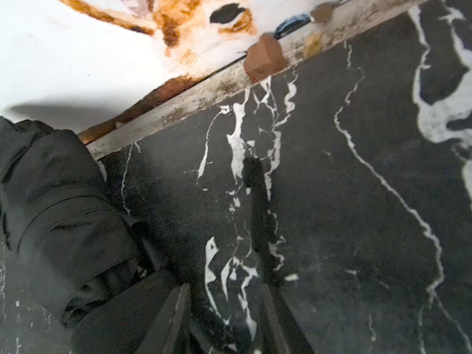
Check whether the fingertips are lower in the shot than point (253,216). yes
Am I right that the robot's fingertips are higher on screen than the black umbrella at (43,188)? no
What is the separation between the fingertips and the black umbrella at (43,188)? 11.9 centimeters
